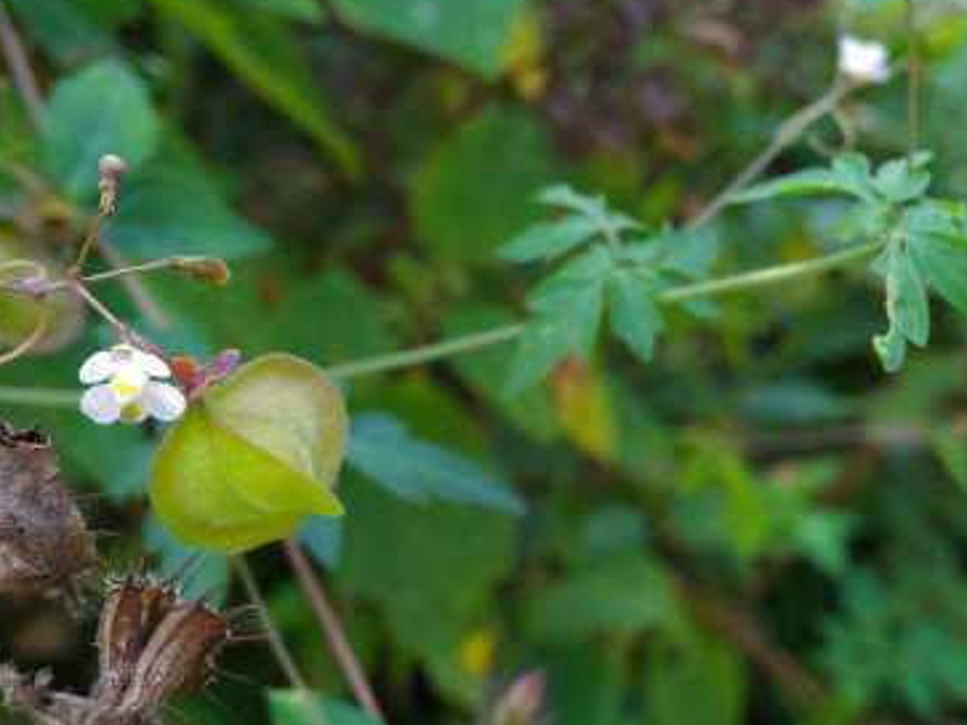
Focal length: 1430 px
> Is the width of the green balloon seed pod at (254, 457) above 1.6 inches?
No.
> From where this photo was taken, how far away is the green balloon seed pod at (254, 457)? Report lengths in inches. Tell me briefly.
7.4 inches, roughly.
